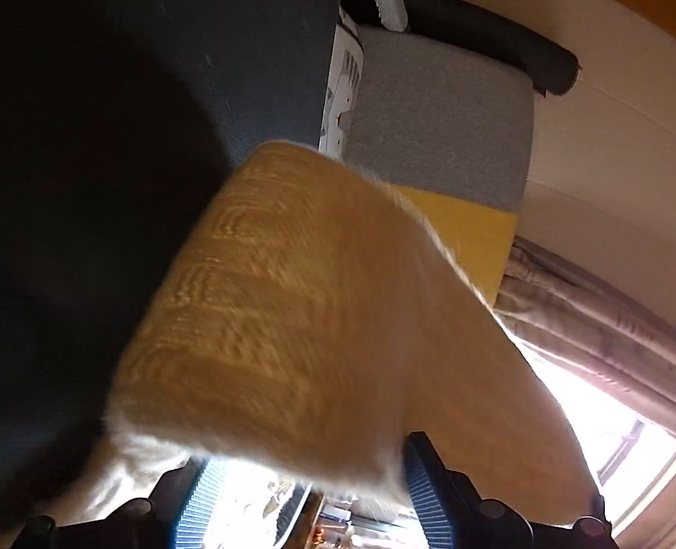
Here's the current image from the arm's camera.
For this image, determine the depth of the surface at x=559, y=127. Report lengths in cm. Approximately 85 centimetres.
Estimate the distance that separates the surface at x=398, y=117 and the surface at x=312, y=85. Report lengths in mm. Approximately 523 millimetres.
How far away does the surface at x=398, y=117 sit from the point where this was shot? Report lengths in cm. Approximately 72 centimetres.
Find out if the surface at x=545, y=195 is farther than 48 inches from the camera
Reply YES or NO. NO.
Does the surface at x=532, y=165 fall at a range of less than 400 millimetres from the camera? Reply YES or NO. NO.
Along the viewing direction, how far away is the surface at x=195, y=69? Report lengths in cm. Approximately 13 centimetres.
